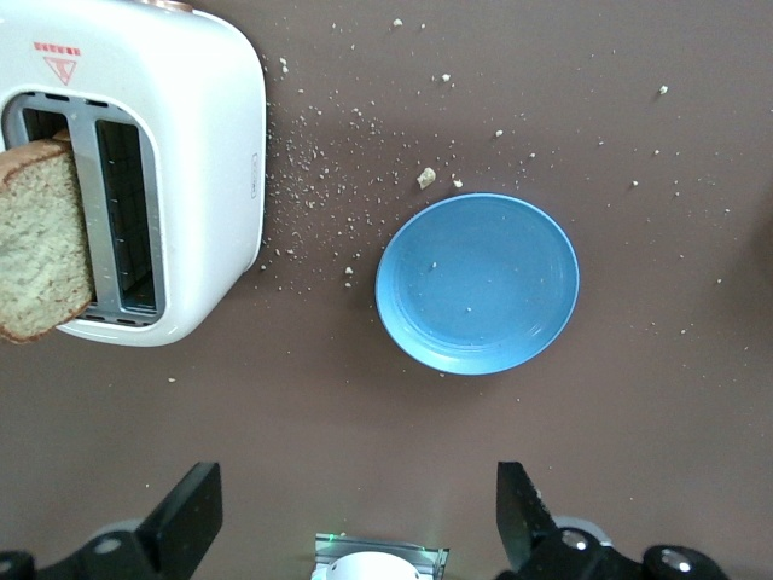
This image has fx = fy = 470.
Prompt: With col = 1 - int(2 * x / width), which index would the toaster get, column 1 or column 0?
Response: column 1

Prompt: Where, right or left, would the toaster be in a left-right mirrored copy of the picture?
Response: right

